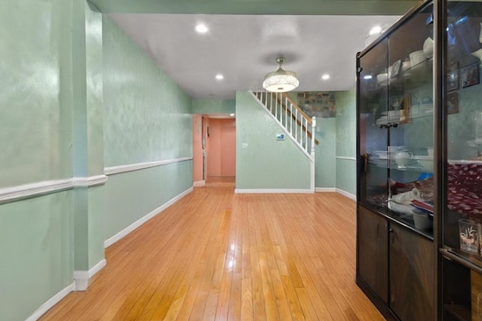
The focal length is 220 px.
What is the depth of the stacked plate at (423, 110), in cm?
140.8
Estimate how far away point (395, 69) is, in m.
1.565
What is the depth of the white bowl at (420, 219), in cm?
129.3
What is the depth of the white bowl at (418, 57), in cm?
141.7
